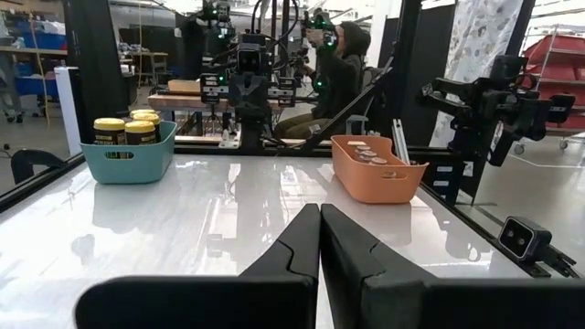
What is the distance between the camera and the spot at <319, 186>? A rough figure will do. About 23 in
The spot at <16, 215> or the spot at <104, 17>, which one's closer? The spot at <16, 215>
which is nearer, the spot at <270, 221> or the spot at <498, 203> The spot at <270, 221>
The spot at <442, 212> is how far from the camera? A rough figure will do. About 20 in
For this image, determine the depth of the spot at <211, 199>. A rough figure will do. About 20 in
